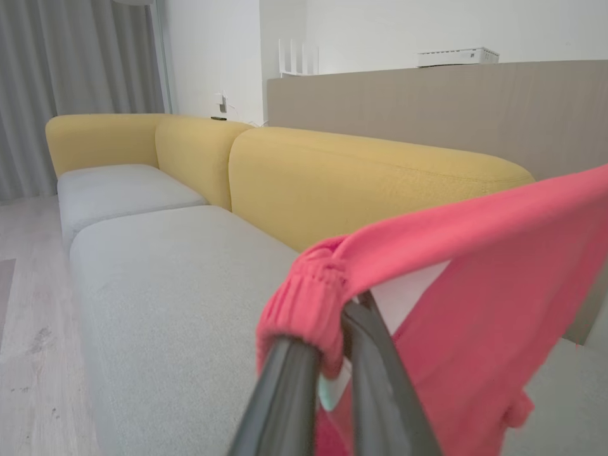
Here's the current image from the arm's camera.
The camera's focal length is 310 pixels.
Operator: How far is the point at (156, 134) from the yellow backrest at pixel (339, 177)?
Robot: 1.85 m
Operator: Give me the direct distance from the point at (14, 120) to the grey seat at pixel (181, 285).
Robot: 2.80 m
Operator: Does the yellow backrest at pixel (339, 177) or the point at (14, 120) sit farther from the camera?
Robot: the point at (14, 120)
Operator: Which is further into the scene, the point at (170, 337) or the grey seat at pixel (181, 285)?
Robot: the grey seat at pixel (181, 285)
Operator: Tell me how far into the scene the point at (156, 134) sits, measured from the camera.
Robot: 2.23 m
Operator: Compute the depth of the point at (108, 102) in camera coordinates.
Robot: 2.84 m
